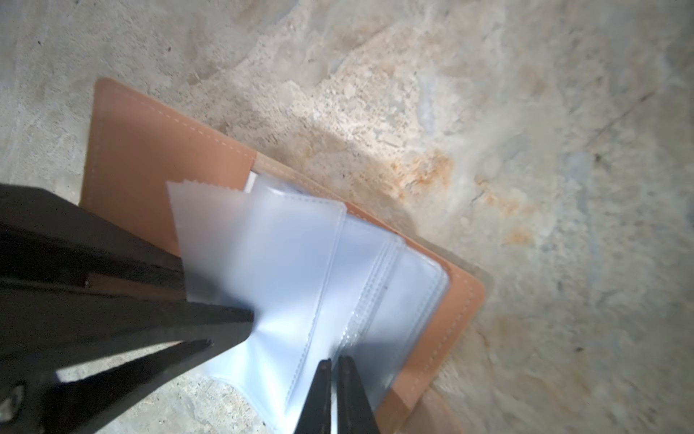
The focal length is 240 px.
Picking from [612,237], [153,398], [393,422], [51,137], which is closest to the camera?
[612,237]

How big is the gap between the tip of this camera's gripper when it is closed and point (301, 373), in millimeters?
20

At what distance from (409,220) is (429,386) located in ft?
0.192

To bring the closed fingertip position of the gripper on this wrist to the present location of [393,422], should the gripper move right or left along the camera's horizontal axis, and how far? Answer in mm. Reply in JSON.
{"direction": "right", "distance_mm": 25}

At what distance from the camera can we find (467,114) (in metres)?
0.085

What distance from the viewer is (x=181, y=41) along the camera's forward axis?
13.6cm

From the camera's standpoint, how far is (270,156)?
116 mm

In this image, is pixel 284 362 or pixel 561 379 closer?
pixel 561 379

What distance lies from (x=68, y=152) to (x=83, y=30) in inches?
3.19

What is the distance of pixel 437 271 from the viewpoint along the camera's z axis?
8.7 centimetres

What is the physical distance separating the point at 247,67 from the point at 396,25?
0.072 m

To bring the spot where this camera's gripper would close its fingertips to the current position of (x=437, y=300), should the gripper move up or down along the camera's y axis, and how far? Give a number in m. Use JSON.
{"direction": "up", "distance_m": 0.028}

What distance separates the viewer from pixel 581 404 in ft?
0.246

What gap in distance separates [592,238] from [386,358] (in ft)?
0.247

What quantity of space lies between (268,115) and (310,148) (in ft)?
0.092

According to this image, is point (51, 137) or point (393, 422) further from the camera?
point (51, 137)

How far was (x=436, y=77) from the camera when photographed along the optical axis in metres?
0.088

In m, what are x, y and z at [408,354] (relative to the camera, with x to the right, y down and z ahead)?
(0.028, 0.042, 0.092)

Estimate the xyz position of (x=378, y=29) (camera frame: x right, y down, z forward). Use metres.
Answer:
(0.017, -0.075, 0.095)

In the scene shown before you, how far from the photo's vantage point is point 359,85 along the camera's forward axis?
99 mm

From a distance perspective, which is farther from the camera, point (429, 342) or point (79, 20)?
point (79, 20)

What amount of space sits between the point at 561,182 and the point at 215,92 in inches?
6.06

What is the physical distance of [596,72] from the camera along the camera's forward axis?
2.84 inches

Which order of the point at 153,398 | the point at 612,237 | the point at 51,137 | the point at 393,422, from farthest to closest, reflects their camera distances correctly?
the point at 51,137 > the point at 153,398 > the point at 393,422 > the point at 612,237

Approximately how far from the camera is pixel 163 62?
0.142 metres

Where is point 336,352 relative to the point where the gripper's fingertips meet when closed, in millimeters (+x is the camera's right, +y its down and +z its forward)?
(2, -5, 7)

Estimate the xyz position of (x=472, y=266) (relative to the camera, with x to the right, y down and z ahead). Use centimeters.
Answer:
(4.9, 1.1, 8.5)
